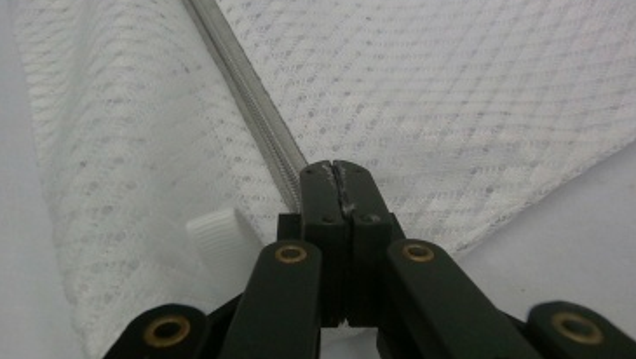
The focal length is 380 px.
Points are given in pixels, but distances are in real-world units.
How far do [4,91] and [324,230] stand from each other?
0.174m

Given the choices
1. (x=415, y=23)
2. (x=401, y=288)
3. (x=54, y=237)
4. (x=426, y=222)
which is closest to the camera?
(x=401, y=288)

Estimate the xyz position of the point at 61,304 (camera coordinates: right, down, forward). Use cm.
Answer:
(-7.7, 3.8, 11.1)

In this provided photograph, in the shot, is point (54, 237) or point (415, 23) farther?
point (415, 23)

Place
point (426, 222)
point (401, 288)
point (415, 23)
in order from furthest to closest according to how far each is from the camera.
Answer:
point (415, 23), point (426, 222), point (401, 288)

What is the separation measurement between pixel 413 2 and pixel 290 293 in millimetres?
132

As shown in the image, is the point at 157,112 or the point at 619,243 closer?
the point at 619,243

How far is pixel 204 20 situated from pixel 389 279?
14.1 centimetres

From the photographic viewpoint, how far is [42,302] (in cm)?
12.0

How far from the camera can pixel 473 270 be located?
10.6 cm

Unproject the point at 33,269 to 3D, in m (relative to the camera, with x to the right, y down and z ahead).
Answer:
(-0.097, 0.031, 0.125)

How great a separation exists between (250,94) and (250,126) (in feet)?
0.042

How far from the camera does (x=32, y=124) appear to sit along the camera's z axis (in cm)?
15.2

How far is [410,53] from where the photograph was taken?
5.55 inches

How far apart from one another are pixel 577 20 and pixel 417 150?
0.257 feet

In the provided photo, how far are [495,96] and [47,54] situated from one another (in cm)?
18.4

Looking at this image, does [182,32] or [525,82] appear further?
[182,32]

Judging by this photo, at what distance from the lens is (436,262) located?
7.0 centimetres

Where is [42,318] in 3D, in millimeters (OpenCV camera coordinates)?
(-88, 44, 117)

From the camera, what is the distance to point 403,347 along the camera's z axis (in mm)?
68

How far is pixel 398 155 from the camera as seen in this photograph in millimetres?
115

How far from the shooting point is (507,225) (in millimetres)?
110

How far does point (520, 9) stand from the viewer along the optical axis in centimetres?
14.0
